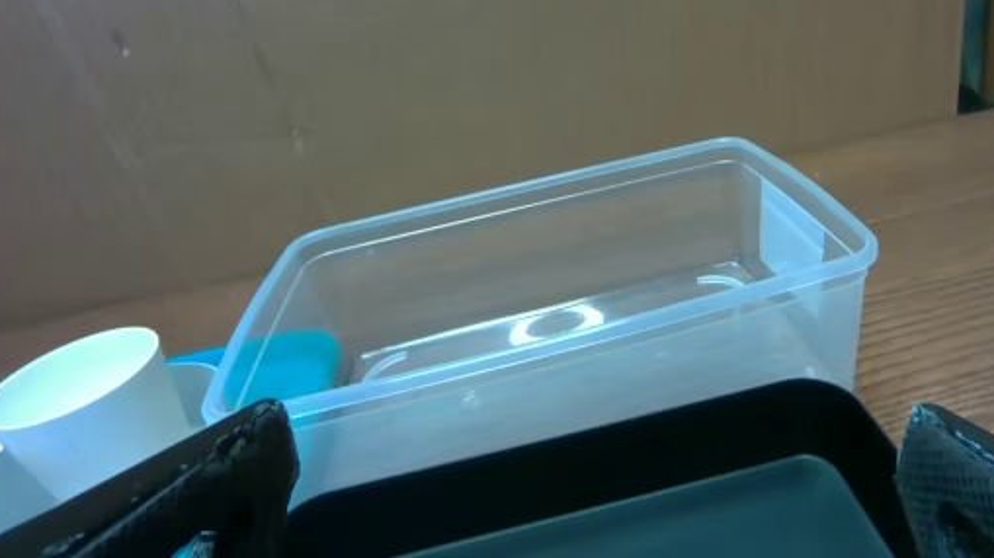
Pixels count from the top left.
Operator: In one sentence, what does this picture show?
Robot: It shows a gripper's close view of a clear plastic container and a dark tray-like container on a wooden surface, with pale cup-like objects to the left.
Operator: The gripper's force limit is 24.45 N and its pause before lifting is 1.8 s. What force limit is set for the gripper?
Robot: 24.45 N
Operator: How far does the camera sit from the black tray located at 717,480 (centimetres)? Round it. Write numbers in words.
Robot: thirty-one centimetres
Operator: Say the move that gets the fingers lined up with the black tray located at 717,480. Answer in centimetres. Round it. Write numbers in words.
Robot: six centimetres right, eighteen centimetres down
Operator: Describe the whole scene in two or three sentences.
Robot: A clear, empty plastic container sits on a wooden surface in front of a plain brown panel. A black tray-like container is in the foreground between two dark gripper fingers. On the left are pale, open-topped cup-like objects and something bright blue.
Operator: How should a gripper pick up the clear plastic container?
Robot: Gently pinch one side wall at the rim.
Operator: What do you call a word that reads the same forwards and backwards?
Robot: A palindrome
